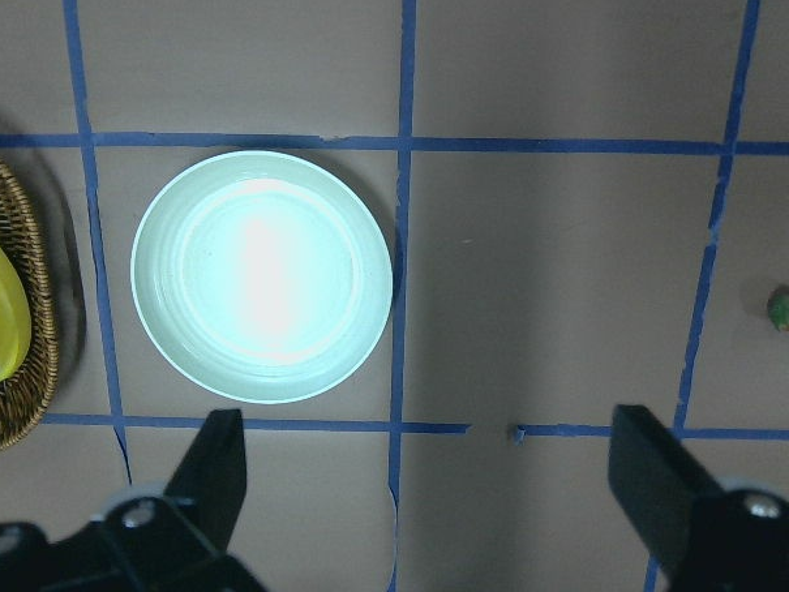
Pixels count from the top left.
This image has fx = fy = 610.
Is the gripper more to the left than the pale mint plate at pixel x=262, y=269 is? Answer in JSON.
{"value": false}

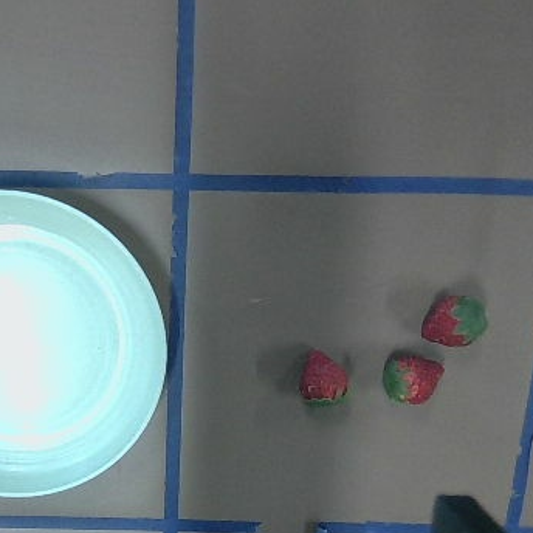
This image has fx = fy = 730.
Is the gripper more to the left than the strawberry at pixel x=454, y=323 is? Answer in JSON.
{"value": true}

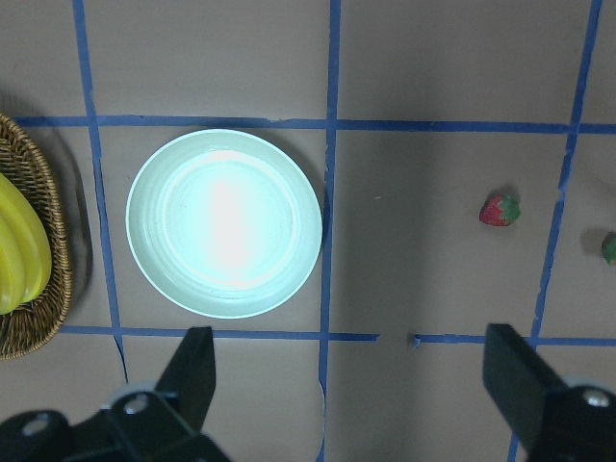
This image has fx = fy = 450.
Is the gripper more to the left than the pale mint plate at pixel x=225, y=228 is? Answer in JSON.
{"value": false}

